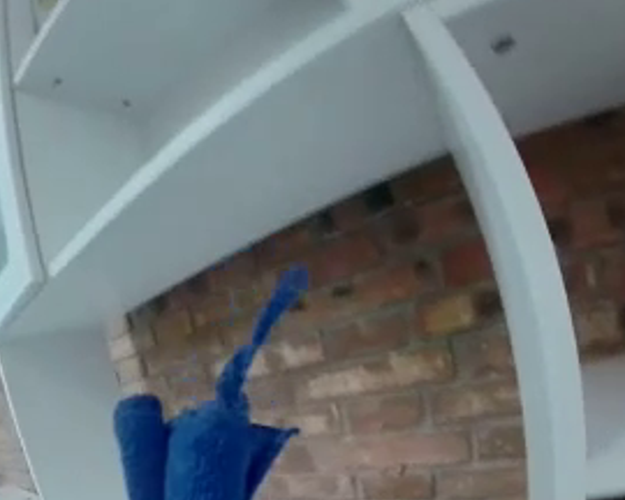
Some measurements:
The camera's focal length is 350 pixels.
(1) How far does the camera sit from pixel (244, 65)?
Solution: That's 51.1 cm.
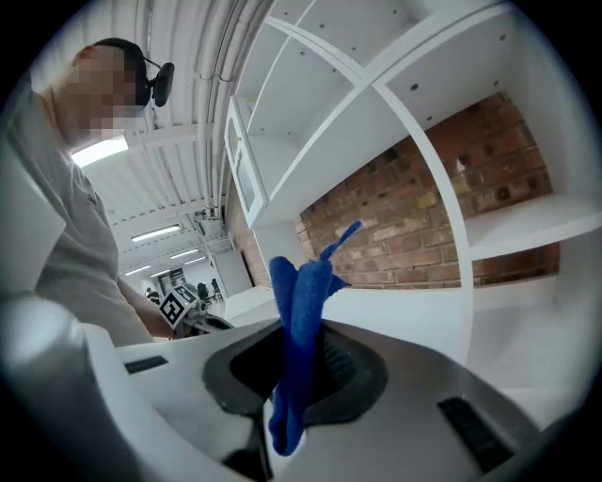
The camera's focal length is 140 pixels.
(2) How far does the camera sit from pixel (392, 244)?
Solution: That's 45.3 cm.
